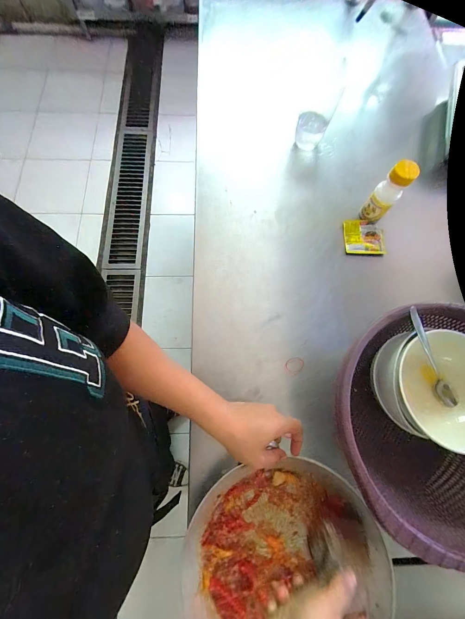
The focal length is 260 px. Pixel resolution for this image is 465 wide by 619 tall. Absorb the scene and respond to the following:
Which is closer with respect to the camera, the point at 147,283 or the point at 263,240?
the point at 263,240

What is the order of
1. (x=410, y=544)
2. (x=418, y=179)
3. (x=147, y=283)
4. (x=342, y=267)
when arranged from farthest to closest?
(x=147, y=283)
(x=418, y=179)
(x=342, y=267)
(x=410, y=544)

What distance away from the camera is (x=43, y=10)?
4.931 feet

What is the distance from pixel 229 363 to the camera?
0.480 metres

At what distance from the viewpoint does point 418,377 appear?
419mm

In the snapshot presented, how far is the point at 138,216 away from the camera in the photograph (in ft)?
4.837

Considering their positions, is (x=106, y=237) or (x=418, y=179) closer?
(x=418, y=179)

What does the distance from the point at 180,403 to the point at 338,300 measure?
1.194ft

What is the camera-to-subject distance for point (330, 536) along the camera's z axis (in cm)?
34.4

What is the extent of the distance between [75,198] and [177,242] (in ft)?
2.133

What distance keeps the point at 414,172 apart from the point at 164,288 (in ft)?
3.755

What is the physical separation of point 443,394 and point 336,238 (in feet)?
1.128

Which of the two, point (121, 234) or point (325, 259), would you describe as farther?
point (121, 234)

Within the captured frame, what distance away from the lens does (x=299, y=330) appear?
1.650 ft

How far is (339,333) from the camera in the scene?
0.504 meters

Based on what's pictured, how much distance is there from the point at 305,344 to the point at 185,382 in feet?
0.855

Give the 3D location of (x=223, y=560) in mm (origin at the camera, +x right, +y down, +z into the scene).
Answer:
(-13, 372, 383)

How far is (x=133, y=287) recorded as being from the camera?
1.374 metres

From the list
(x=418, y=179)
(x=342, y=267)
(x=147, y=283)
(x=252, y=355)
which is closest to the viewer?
(x=252, y=355)

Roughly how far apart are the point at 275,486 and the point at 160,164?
1664 millimetres

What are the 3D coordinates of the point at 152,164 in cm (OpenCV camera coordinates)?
(-47.4, -85.9, 152.7)

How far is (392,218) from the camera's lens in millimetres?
774

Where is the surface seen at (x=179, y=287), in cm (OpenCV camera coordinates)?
(-27.4, -11.2, 134.8)
